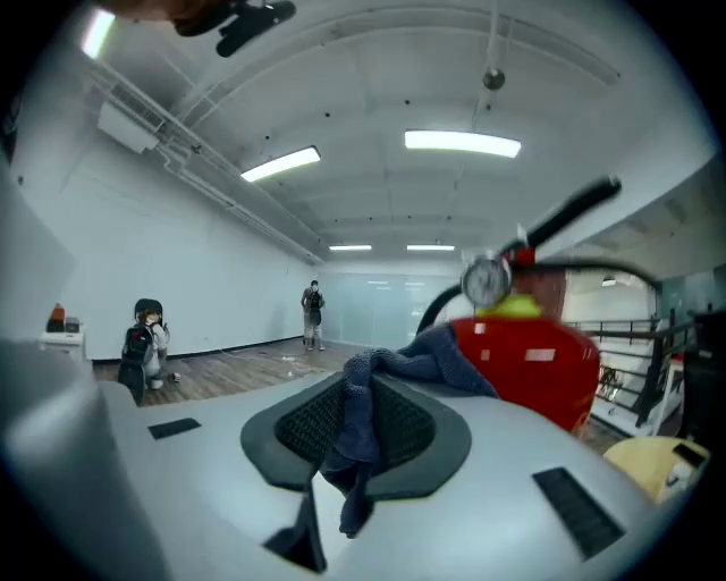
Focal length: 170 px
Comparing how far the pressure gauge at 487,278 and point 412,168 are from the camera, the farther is point 412,168.
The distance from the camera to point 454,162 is 2.3 m.
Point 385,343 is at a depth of 4.9 m.
